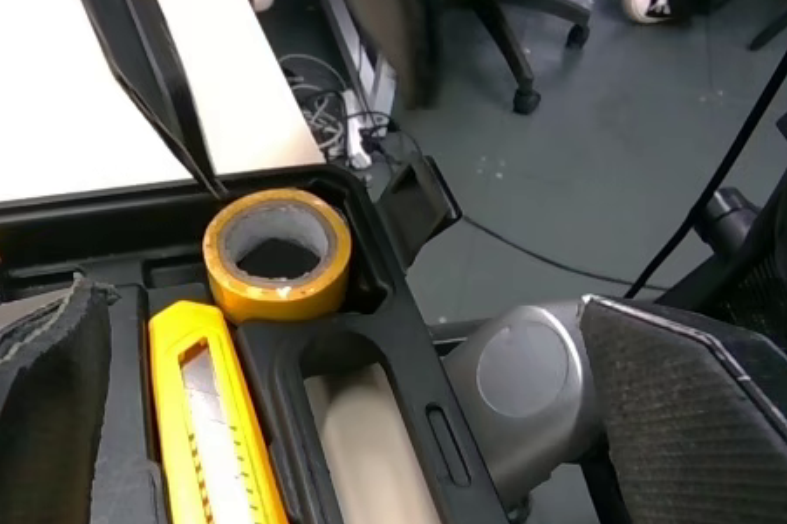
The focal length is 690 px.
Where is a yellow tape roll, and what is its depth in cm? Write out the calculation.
Pixel: (278, 243)
Endpoints: (205, 257), (349, 252)
Apparent span = √((349 - 205)² + (257 - 252)²) = 144 px
Actual span ≈ 4.8 cm
Distance = focal length · actual span / apparent span = 690 · 4.8 / 144 = 23.0 cm
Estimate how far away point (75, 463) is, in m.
0.08
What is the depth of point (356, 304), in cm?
24.0
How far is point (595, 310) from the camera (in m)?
0.10
